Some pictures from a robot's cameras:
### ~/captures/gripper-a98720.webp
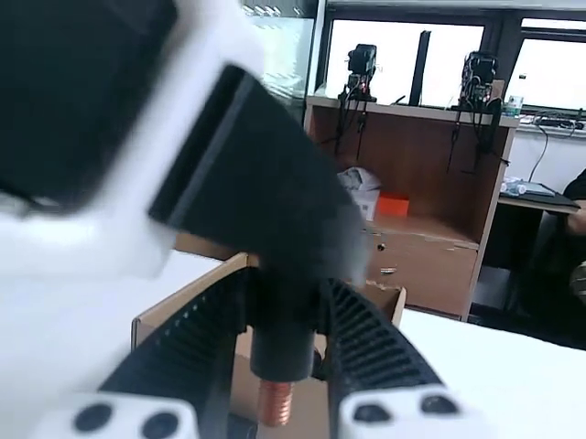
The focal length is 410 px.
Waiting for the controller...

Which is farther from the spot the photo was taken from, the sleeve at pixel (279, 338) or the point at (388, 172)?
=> The point at (388, 172) is further away.
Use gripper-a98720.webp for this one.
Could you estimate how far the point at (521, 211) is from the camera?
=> 1.69 metres.
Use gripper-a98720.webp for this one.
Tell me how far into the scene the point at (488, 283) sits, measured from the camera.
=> Roughly 1.90 metres.
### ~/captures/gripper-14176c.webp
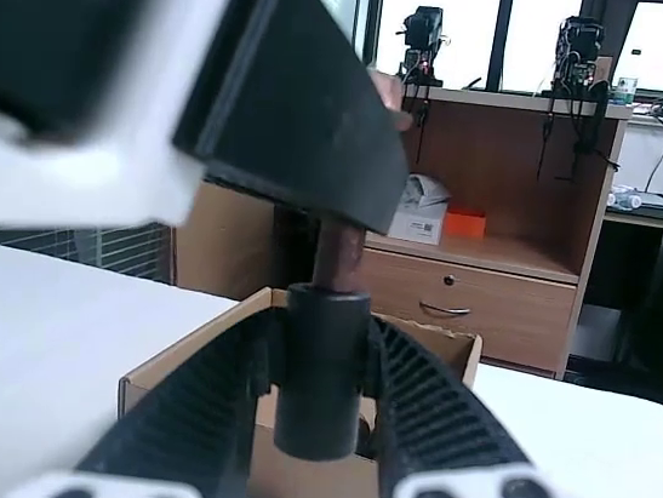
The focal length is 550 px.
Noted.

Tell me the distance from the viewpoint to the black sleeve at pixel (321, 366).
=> It's 0.13 metres away.
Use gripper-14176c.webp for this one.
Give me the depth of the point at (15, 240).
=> Maybe 0.98 metres.
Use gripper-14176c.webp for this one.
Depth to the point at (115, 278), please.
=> It's 0.53 metres away.
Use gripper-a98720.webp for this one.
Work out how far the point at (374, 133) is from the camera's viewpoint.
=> It's 1.37 metres away.
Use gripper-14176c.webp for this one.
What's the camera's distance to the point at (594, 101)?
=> Around 1.00 metres.
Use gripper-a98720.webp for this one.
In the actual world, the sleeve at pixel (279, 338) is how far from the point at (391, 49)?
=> Around 1.98 metres.
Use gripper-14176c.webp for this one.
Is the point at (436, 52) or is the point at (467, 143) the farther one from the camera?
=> The point at (467, 143) is further.
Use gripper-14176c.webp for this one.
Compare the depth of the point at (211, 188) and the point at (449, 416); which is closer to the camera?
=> The point at (449, 416) sits closer.
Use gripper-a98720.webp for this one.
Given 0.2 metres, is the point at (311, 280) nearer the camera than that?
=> Yes
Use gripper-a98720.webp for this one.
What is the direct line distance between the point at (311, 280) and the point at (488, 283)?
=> Estimated: 1.99 metres.
